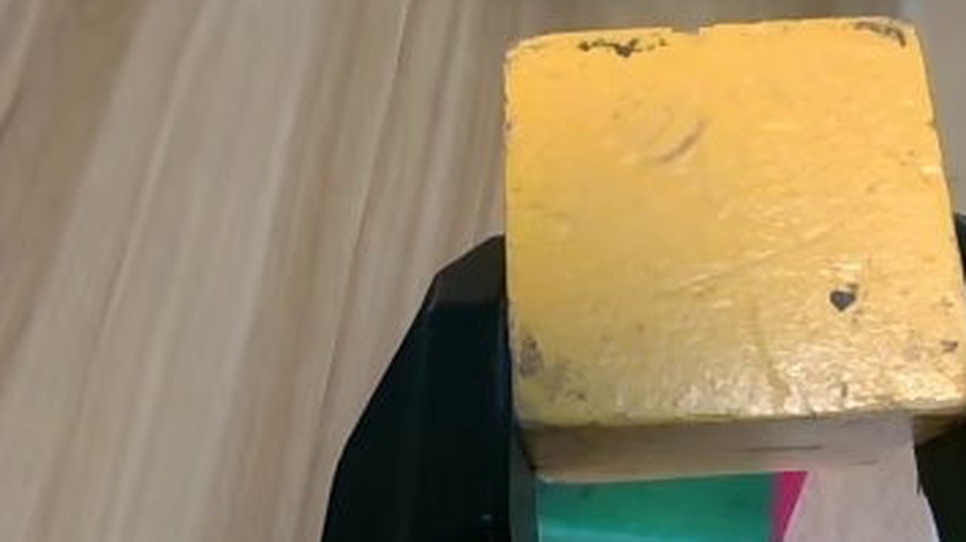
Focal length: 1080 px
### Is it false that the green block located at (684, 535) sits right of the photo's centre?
no

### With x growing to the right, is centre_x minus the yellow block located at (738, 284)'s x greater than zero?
no

